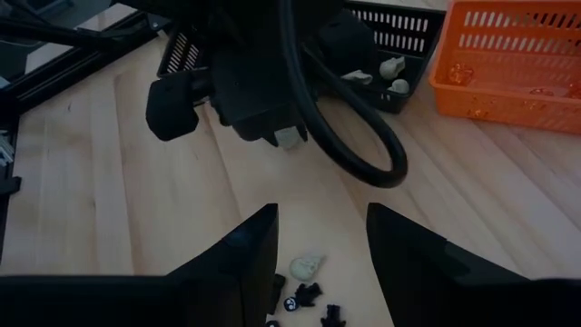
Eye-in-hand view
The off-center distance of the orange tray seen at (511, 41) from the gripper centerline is 21.5 cm to the right.
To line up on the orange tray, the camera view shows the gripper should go up.
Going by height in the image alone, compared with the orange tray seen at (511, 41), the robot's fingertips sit lower.
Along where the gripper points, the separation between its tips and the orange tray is 23.4 cm.
